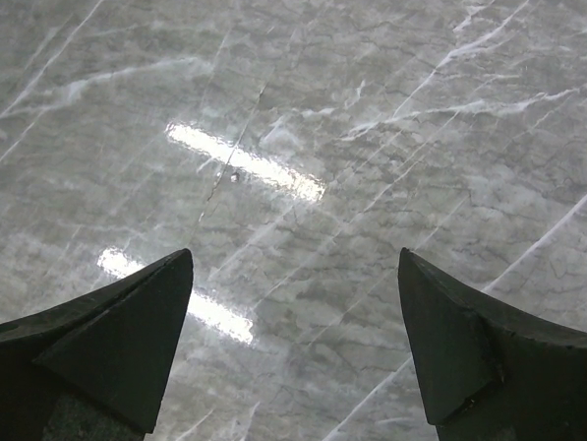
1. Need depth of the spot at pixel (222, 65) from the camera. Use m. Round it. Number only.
0.23
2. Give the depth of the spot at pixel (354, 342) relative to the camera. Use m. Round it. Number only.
0.21
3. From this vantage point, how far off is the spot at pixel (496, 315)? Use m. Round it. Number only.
0.08
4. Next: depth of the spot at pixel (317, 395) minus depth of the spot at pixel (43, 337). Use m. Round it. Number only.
0.14
